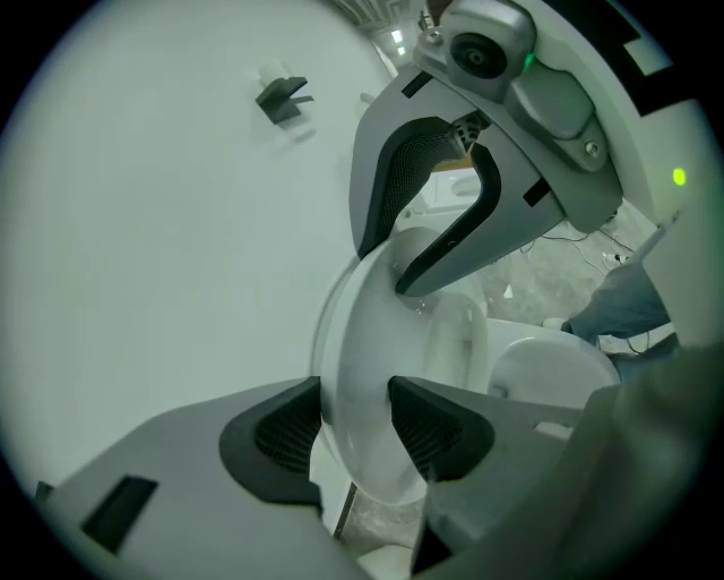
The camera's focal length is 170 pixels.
What is the distance between the camera and the toilet seat at 365,364 (centimetres)?

9.6

What is the distance between the camera and point 439,184 (centimetres)?

74.9

What is the distance between the camera and point 208,337 (centimetres)?

25.3

What is the distance between the camera and point 386,283 (centimetres)?

10.8

What is the distance between the camera and point 279,170 (centimetres)?

38.8

What is the distance between the camera and point 370,147 (centimetres)?

7.1

Is point 419,145 farther from the camera than point 316,195, or is it the other way around?

point 316,195

